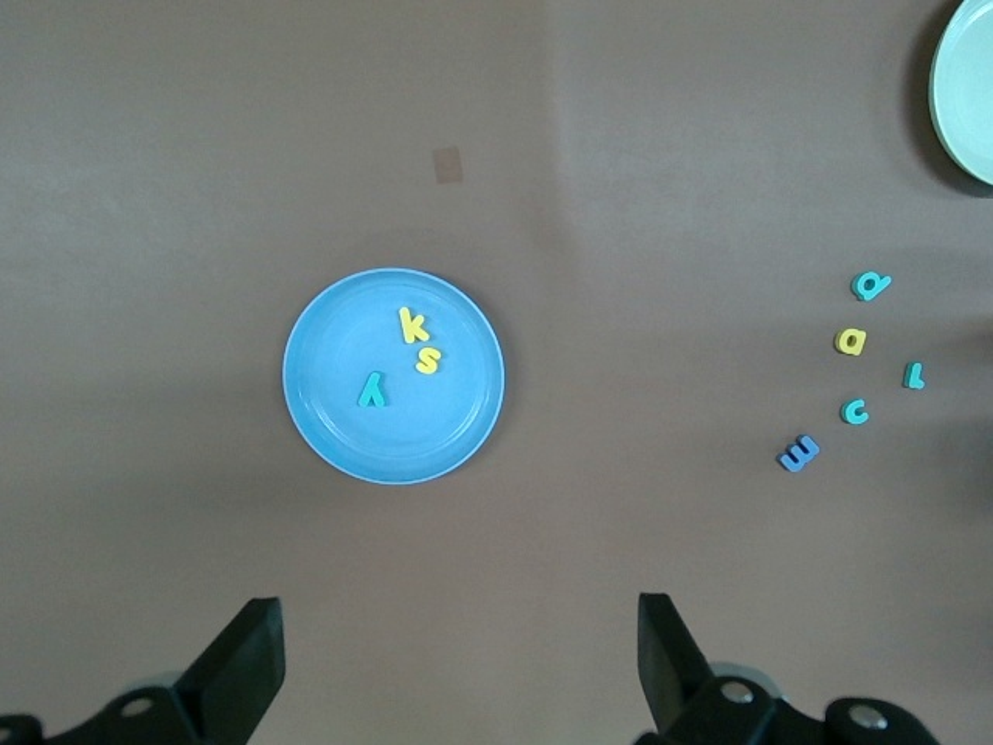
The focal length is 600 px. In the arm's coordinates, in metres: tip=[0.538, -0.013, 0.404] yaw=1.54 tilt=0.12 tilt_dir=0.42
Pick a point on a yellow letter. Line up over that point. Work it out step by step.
Yellow letter: pixel (429, 356)
Going straight down, the gripper lands at: (468, 364)
Offset right in the image: about -0.036 m
Offset up in the image: about 0.008 m
Image right, in the arm's axes = (cos(yaw), sin(yaw)) = (cos(1.54), sin(1.54)) = (0.031, 1.000)
Image up, in the arm's axes = (-sin(yaw), cos(yaw)) = (-1.000, 0.031)
Move = offset right * image right + offset up * image up = -0.036 * (0.031, 1.000) + 0.008 * (-1.000, 0.031) = (-0.009, -0.036) m
Target = tip + move = (0.538, -0.013) + (-0.009, -0.036) = (0.529, -0.049) m
Length of the move = sqrt((-0.009)^2 + (-0.036)^2) = 0.037 m
Lined up before moving (within 0.02 m)? 0.037 >= 0.02, so no
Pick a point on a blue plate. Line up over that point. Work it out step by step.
Blue plate: pixel (394, 404)
Going straight down, the gripper lands at: (468, 364)
Offset right in the image: about -0.070 m
Offset up in the image: about -0.037 m
Image right, in the arm's axes = (cos(yaw), sin(yaw)) = (cos(1.54), sin(1.54)) = (0.031, 1.000)
Image up, in the arm's axes = (-sin(yaw), cos(yaw)) = (-1.000, 0.031)
Move = offset right * image right + offset up * image up = -0.070 * (0.031, 1.000) + (-0.037) * (-1.000, 0.031) = (0.035, -0.071) m
Target = tip + move = (0.538, -0.013) + (0.035, -0.071) = (0.573, -0.084) m
Length of the move = sqrt(0.035^2 + (-0.071)^2) = 0.079 m
Lined up before moving (within 0.02 m)? 0.079 >= 0.02, so no
